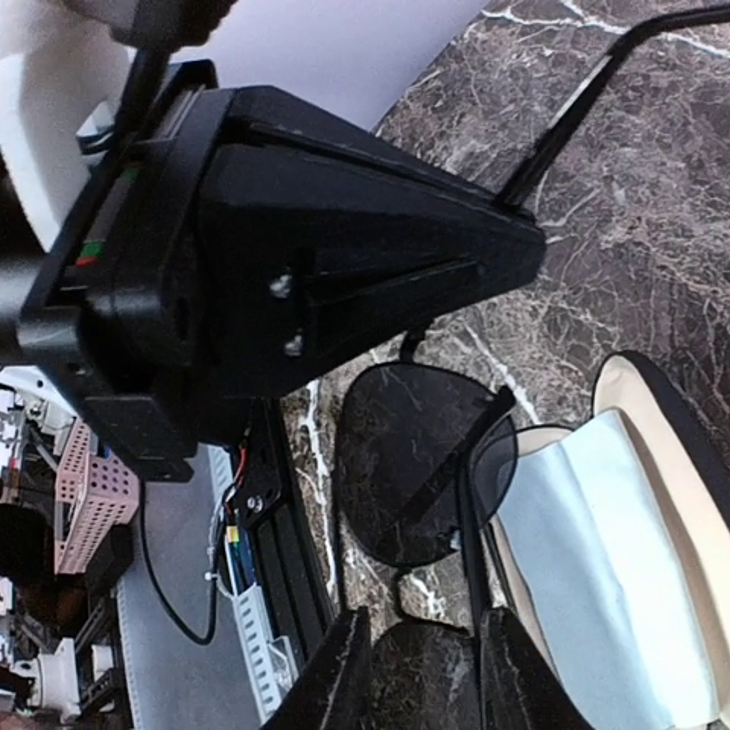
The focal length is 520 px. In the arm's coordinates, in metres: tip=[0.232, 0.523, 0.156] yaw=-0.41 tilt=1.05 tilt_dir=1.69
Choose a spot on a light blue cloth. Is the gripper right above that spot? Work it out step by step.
Light blue cloth: at (595, 555)
Spot straight below the gripper: (641, 591)
Offset right in the image ~ -0.020 m
Offset up in the image ~ 0.016 m
Image right, in the arm's axes = (cos(yaw), sin(yaw)) = (cos(-0.41), sin(-0.41)) = (0.917, -0.399)
Image up, in the arm's axes = (-sin(yaw), cos(yaw)) = (0.399, 0.917)
Move = offset right * image right + offset up * image up = -0.020 * (0.917, -0.399) + 0.016 * (0.399, 0.917) = (-0.012, 0.023) m
Target = tip + move = (0.232, 0.523) + (-0.012, 0.023) = (0.220, 0.546) m
Length of the move = sqrt((-0.012)**2 + 0.023**2) = 0.026 m
Lined up (within 0.02 m)? 0.026 >= 0.02, so no
